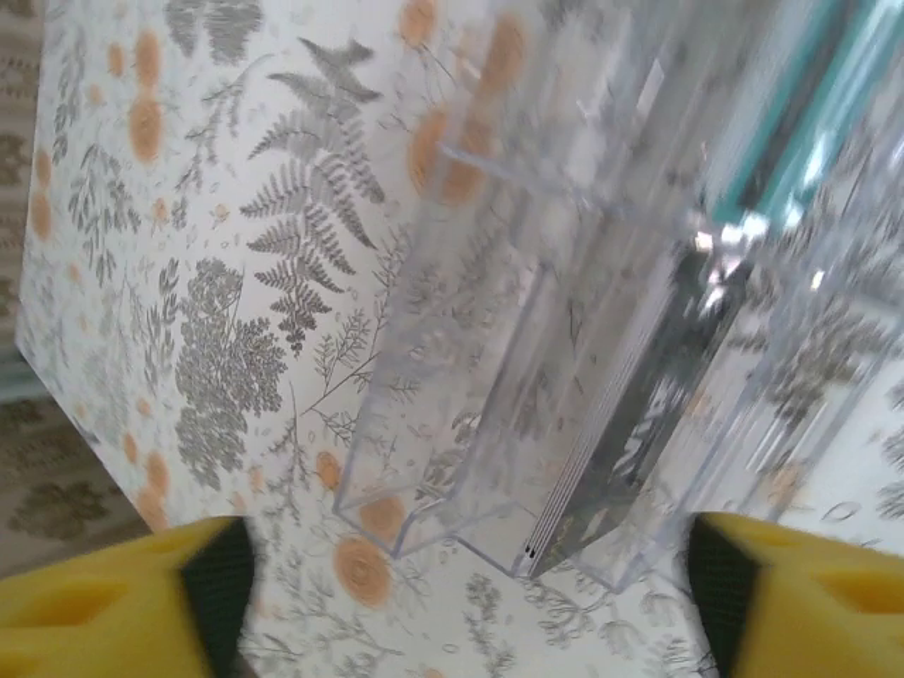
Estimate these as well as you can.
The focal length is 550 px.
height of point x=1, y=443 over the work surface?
about 2.6 centimeters
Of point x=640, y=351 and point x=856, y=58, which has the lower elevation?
point x=856, y=58
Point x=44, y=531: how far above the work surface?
about 3.4 centimeters
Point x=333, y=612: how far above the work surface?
about 0.0 centimeters
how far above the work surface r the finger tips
about 12.3 centimeters
